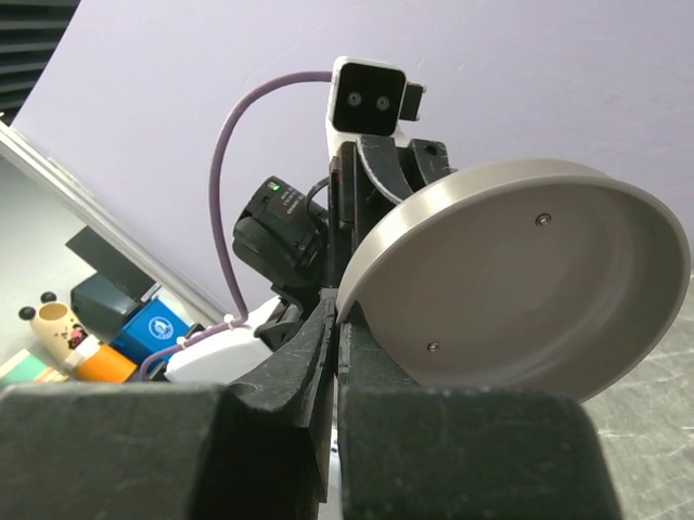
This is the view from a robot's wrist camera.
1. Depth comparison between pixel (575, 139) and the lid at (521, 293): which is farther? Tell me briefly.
Of pixel (575, 139) and the lid at (521, 293), the camera is farther from pixel (575, 139).
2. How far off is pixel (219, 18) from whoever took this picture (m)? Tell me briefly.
The range from the camera to pixel (219, 18) is 0.580 m.
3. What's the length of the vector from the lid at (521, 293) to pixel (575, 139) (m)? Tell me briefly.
Measured in 3D, the distance from the lid at (521, 293) to pixel (575, 139) is 0.497 m.
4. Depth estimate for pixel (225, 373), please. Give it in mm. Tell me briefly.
Along the camera's viewing axis, pixel (225, 373) is 431 mm out.
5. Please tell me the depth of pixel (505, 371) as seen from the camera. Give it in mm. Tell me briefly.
Pixel (505, 371) has a depth from the camera of 172 mm.
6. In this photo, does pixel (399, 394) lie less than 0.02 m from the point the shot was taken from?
no
